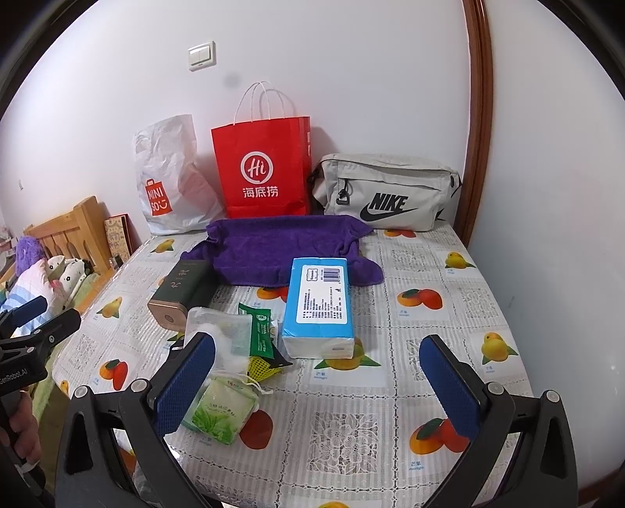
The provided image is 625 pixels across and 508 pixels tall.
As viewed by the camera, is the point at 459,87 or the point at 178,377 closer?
the point at 178,377

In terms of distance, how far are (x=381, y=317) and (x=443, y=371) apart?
295 mm

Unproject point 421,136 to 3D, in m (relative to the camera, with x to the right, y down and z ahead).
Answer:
(0.299, -0.374, 0.574)

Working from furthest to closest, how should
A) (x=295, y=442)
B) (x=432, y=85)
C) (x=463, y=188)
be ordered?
1. (x=463, y=188)
2. (x=432, y=85)
3. (x=295, y=442)

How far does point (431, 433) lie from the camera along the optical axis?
212mm

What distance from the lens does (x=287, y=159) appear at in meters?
0.53

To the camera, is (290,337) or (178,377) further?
(290,337)

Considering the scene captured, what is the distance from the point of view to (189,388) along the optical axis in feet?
0.25

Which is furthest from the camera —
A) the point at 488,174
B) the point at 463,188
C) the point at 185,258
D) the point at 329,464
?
the point at 463,188

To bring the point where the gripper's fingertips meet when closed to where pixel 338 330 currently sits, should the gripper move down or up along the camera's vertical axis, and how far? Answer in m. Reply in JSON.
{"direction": "down", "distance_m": 0.042}

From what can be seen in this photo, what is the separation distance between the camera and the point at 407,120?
0.55 m

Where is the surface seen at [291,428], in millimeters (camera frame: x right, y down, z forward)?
(-31, 190, 235)

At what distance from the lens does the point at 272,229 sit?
0.58 metres

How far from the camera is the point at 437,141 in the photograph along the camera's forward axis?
0.57 m

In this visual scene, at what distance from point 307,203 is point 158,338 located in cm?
47.2

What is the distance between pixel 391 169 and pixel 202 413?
0.59m

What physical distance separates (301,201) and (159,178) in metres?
0.38

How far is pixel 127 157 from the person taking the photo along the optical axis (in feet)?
2.03

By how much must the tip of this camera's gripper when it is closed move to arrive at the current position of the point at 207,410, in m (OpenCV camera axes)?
(-0.121, 0.121, 0.078)

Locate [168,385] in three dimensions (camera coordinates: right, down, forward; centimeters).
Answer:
(-5.1, 4.1, 6.4)

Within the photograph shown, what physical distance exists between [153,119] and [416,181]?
2.752 ft

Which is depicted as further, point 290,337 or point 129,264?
point 129,264

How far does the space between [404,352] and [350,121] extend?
0.58 meters

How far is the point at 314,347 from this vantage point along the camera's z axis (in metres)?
0.29

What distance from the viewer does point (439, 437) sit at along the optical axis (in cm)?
20.6

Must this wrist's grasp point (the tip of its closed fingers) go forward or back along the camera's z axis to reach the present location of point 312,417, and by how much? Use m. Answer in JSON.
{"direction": "forward", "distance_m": 0.116}

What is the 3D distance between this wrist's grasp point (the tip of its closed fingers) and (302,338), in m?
0.16
